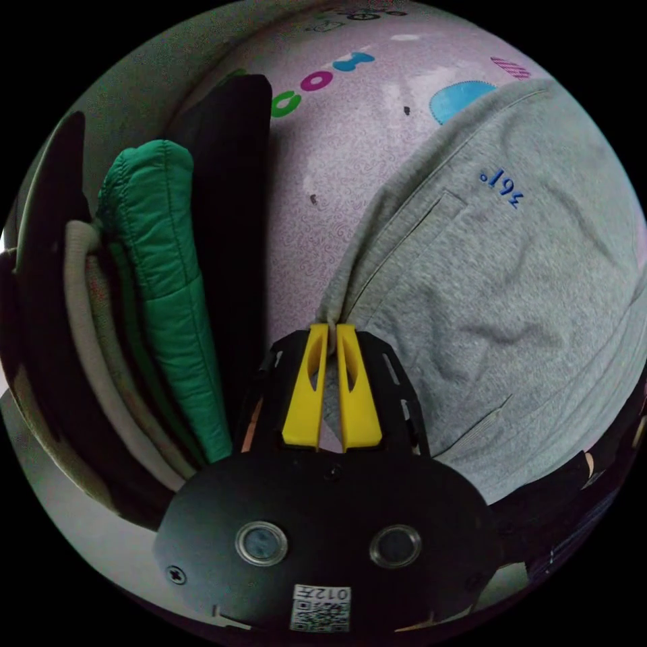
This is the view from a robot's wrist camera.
the spot at column 373, row 419 camera range = 6.8 centimeters
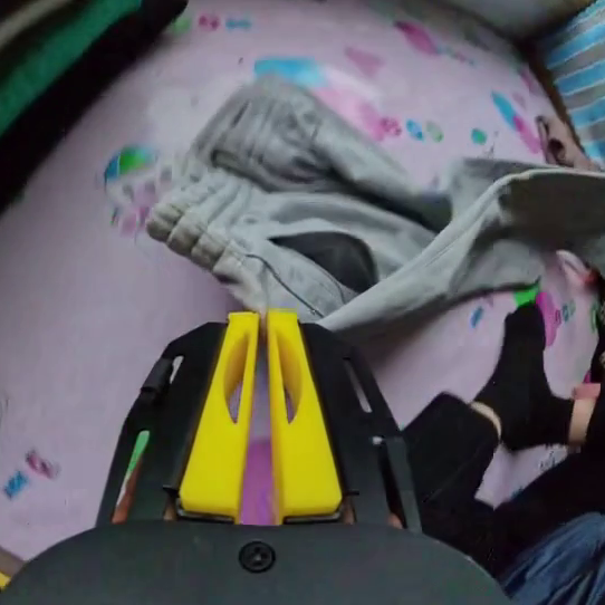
the spot at column 1, row 477 camera range = 24.0 centimeters
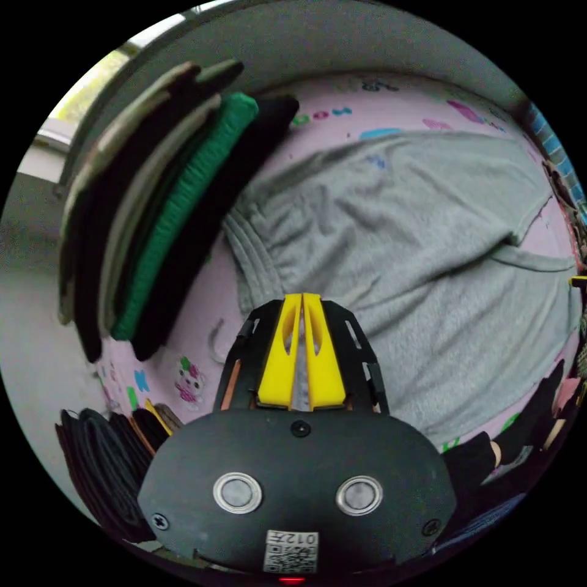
the spot at column 413, row 329 camera range = 18.2 centimeters
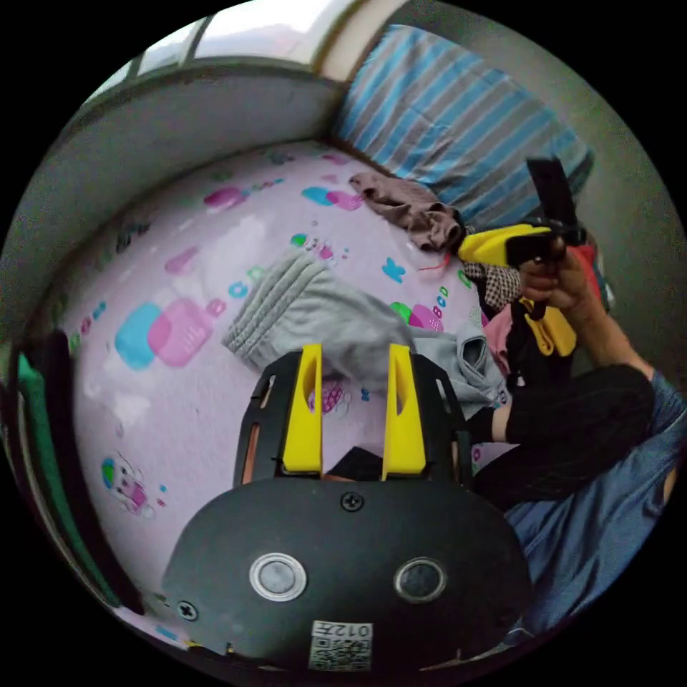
the spot at column 483, row 322 camera range = 73.9 centimeters
